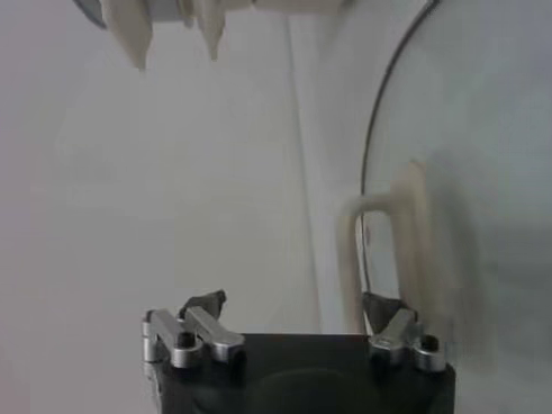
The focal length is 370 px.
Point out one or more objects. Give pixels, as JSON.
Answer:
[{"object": "lid handle", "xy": [412, 243]}]

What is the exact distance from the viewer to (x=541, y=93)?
0.150m

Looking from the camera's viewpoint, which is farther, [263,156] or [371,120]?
[263,156]

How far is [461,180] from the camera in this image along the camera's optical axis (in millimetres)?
208

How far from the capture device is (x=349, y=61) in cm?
34.9

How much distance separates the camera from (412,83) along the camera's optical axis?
0.246 metres

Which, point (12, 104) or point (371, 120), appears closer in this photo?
point (371, 120)

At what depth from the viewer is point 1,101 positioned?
0.550 metres

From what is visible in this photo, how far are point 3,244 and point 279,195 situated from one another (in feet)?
1.339

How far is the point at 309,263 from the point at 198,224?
18.1 cm

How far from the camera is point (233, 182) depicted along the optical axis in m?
0.574

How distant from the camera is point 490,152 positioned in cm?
18.2

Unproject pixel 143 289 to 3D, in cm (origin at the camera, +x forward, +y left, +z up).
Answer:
(55.1, 19.7, -12.3)

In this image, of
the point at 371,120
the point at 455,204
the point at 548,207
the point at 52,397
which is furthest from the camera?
the point at 52,397

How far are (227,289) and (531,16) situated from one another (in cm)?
49.3

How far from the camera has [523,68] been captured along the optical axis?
0.157 m

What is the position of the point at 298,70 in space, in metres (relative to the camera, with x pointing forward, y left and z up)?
(0.536, -0.033, 0.198)
